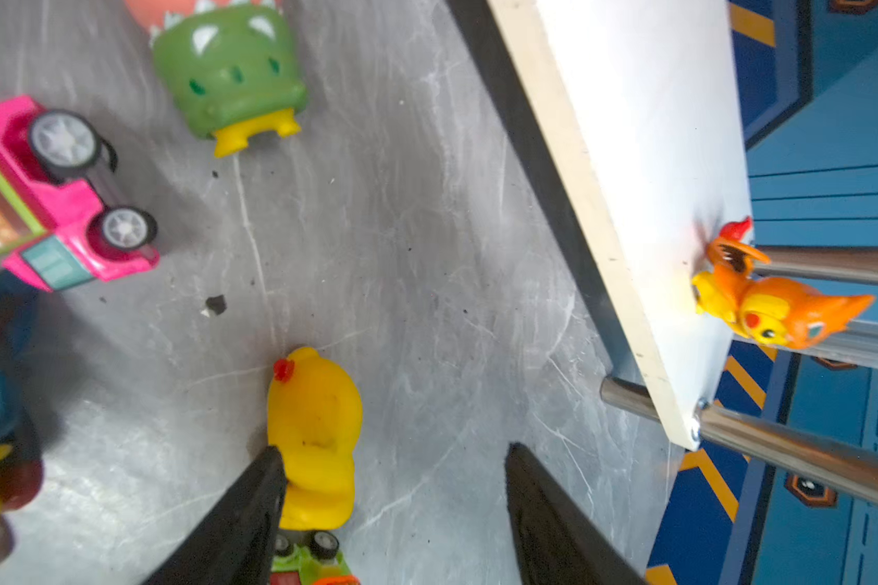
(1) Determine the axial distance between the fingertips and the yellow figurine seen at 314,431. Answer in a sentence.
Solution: The approach-axis offset between the TCP and the yellow figurine seen at 314,431 is 2.4 centimeters.
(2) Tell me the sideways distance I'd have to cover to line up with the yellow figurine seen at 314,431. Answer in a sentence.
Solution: The off-center distance of the yellow figurine seen at 314,431 from the gripper centerline is 2.7 centimeters to the left.
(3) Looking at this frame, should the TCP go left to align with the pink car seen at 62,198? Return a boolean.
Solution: True
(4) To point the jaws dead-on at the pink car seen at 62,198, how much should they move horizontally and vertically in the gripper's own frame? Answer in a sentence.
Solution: In the tool frame, pointing the fingers straight at the pink car seen at 62,198 calls for a shift of 7.9 centimeters to the left and 6.2 centimeters up.
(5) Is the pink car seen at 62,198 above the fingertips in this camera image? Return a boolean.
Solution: True.
